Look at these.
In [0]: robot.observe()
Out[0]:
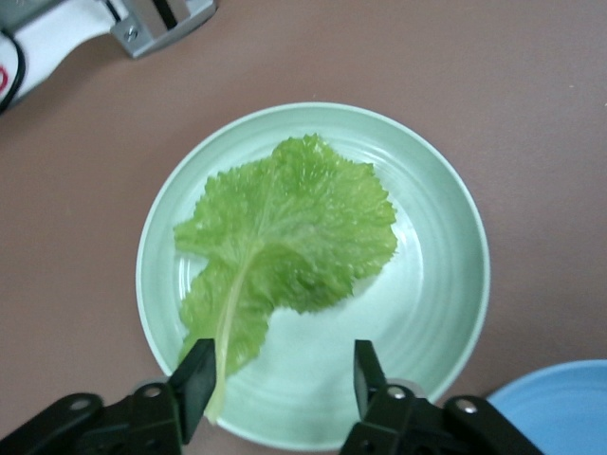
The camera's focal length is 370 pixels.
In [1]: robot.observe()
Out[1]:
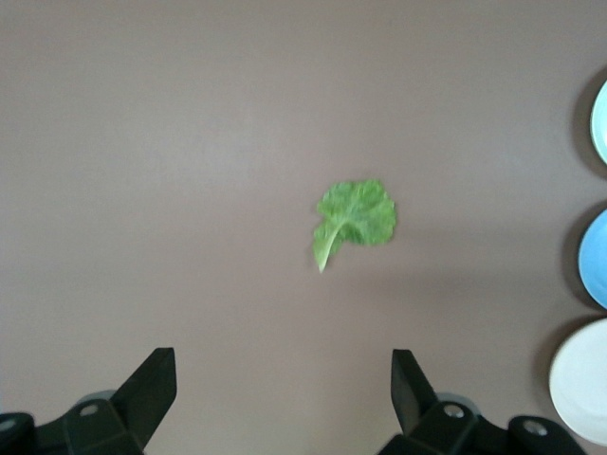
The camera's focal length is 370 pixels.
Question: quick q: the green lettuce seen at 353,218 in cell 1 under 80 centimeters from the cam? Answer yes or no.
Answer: yes

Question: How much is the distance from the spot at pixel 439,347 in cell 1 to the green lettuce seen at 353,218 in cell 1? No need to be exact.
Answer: 28 centimeters

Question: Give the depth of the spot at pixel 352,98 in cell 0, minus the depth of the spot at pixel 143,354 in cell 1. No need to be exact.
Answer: -42 centimeters

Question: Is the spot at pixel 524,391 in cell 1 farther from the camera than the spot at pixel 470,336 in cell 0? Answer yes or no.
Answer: yes

